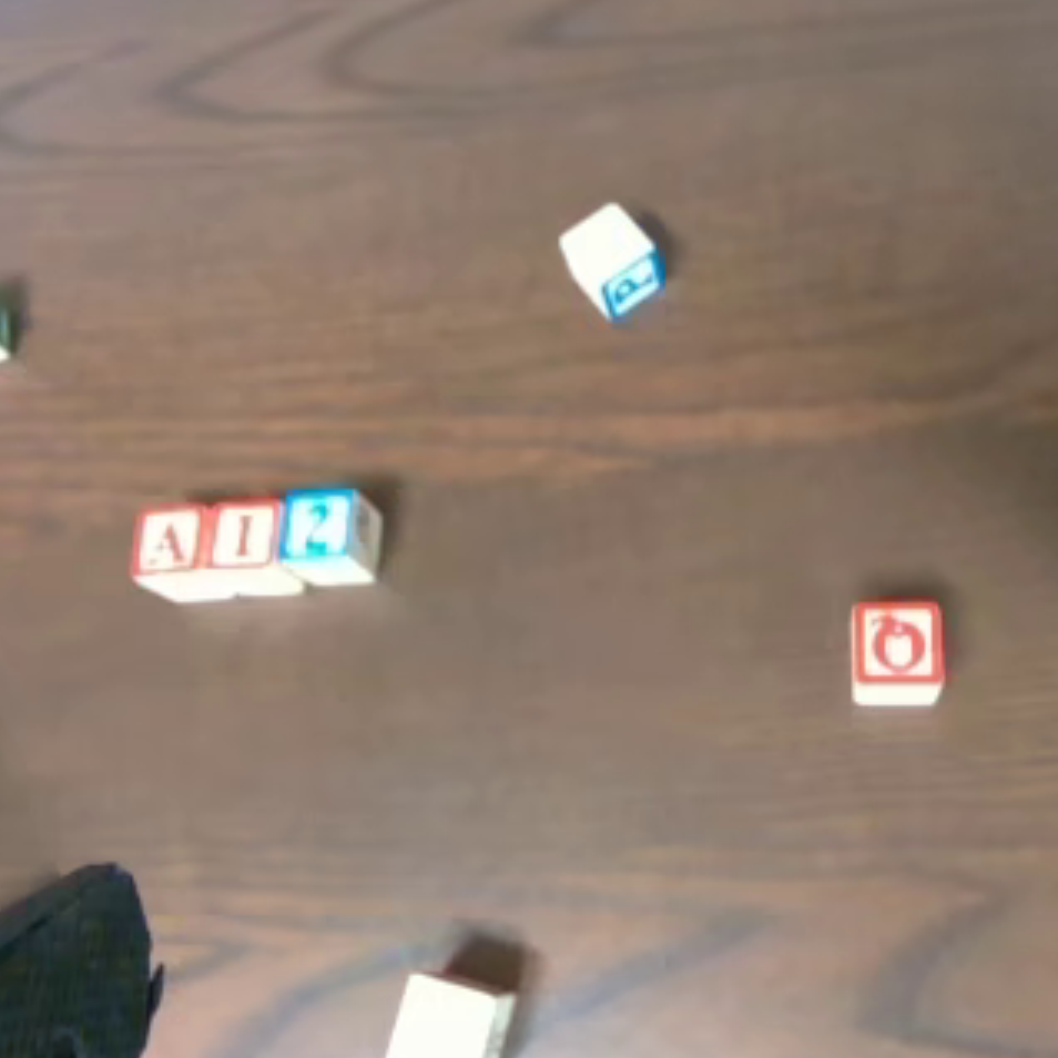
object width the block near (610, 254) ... 35 millimeters
